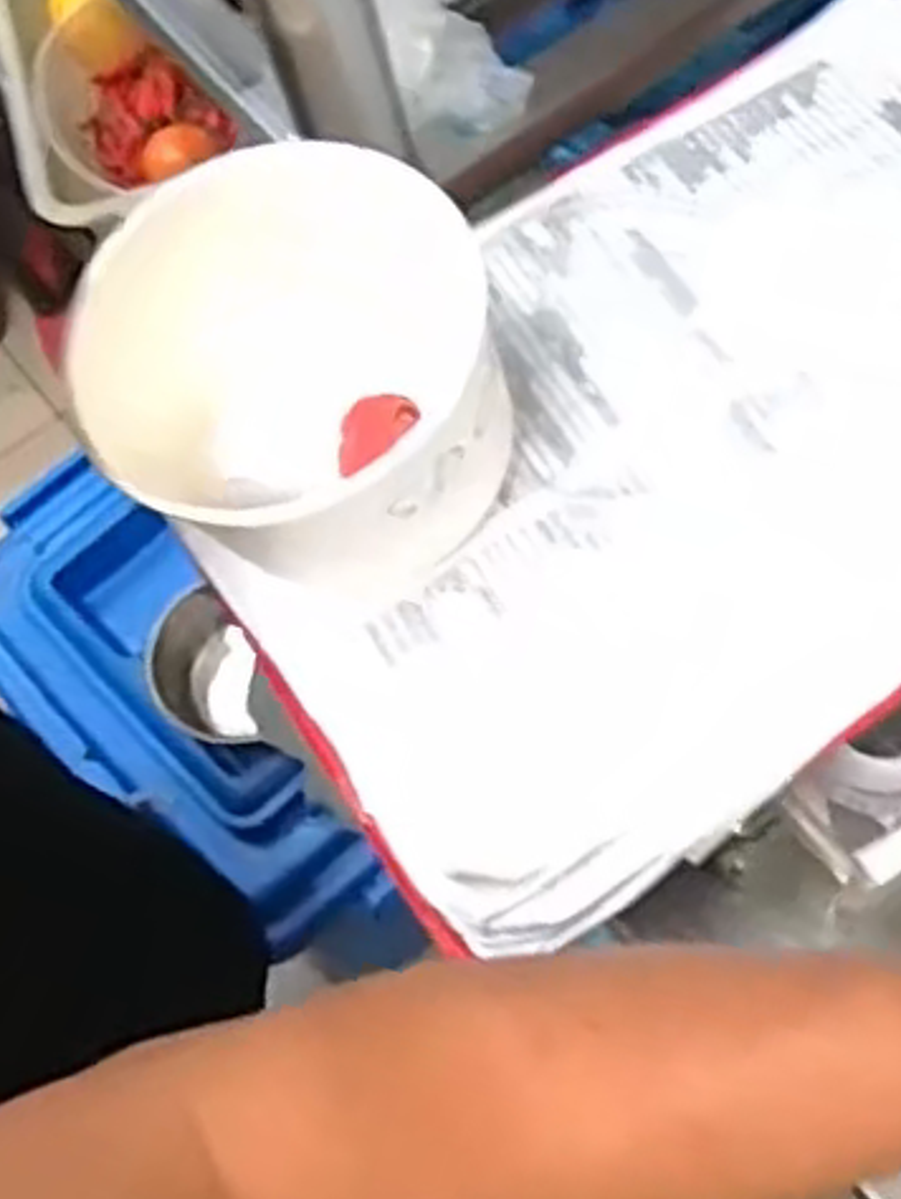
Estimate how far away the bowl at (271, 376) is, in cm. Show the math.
Endpoints: (64, 376), (506, 379)
Real size ~ 13.6 cm
Apparent size = sqrt((506 - 64)**2 + (379 - 376)**2) = 442 px
Focal length ~ 1450 px
Distance from the camera = focal length * real size / apparent size = 1450 * 13.6 / 442 = 44.6 cm
